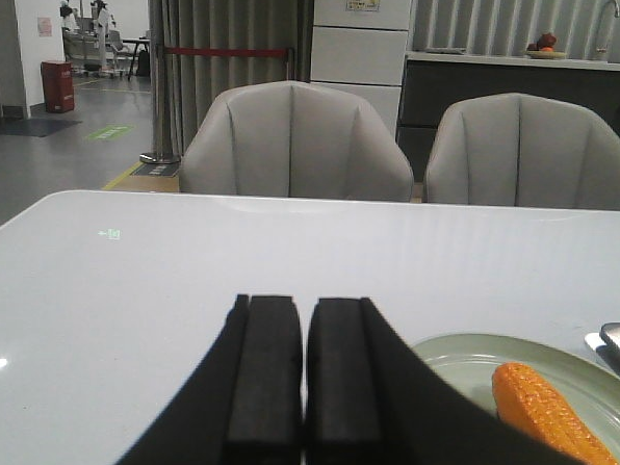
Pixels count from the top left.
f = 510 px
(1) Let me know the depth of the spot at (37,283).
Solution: about 0.557 m
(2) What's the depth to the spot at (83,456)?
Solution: about 0.343 m
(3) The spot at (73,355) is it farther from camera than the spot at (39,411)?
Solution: yes
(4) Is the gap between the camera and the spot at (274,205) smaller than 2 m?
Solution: yes
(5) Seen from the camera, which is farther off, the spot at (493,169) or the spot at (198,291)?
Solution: the spot at (493,169)
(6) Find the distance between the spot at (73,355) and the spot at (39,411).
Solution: about 0.069 m
